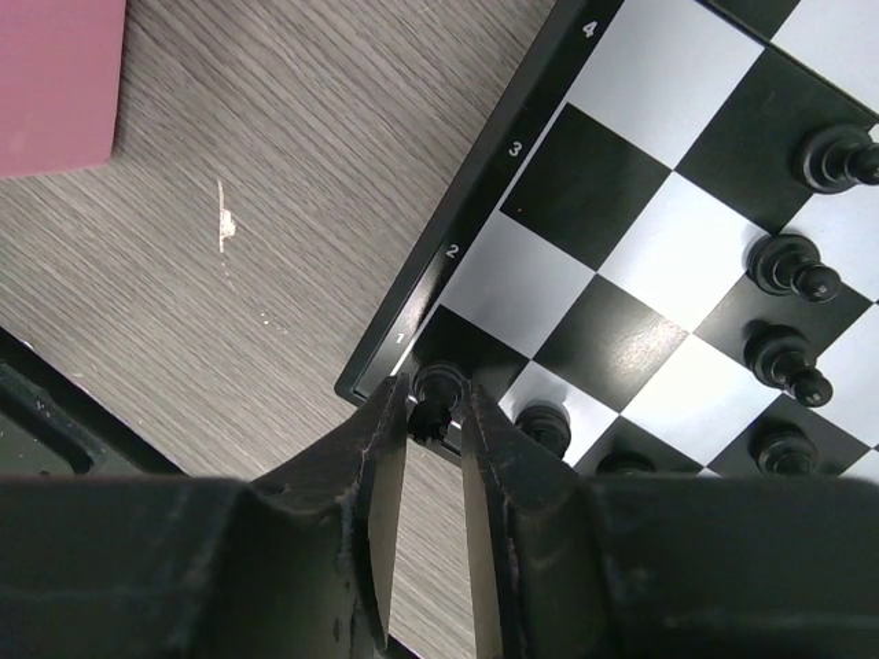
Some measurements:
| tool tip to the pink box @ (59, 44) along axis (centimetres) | 5.9 |
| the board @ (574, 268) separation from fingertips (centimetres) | 5.2 |
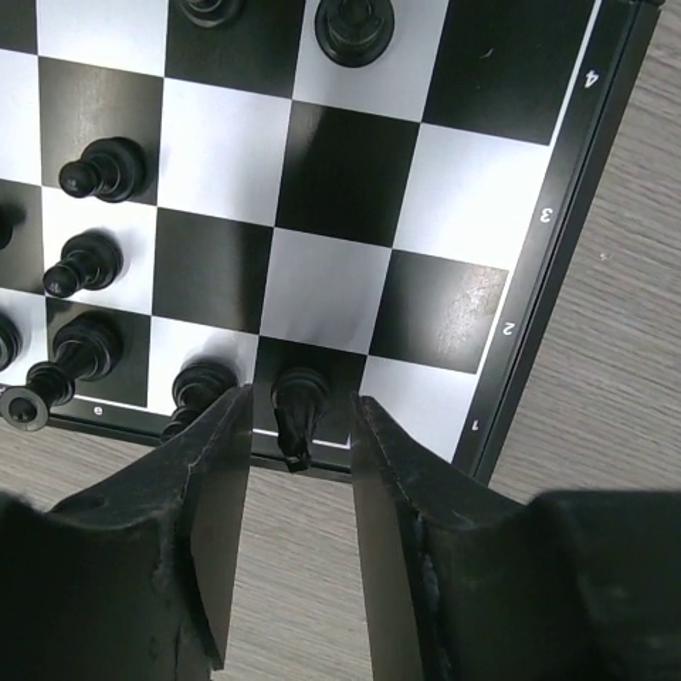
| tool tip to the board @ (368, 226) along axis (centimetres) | 3.3 |
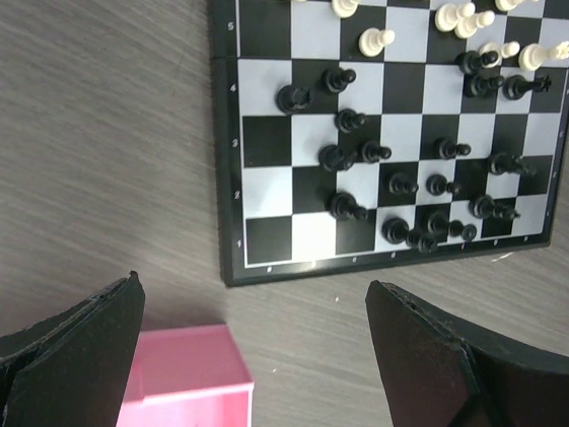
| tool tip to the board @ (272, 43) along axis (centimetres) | 15.4 |
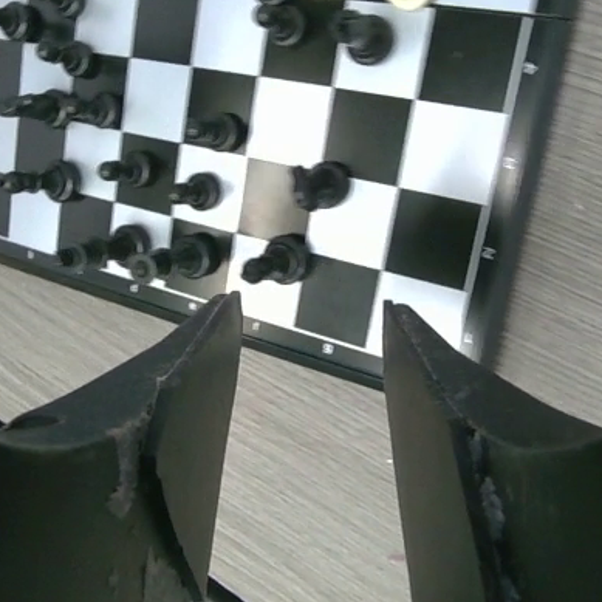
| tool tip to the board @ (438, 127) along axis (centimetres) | 8.5 |
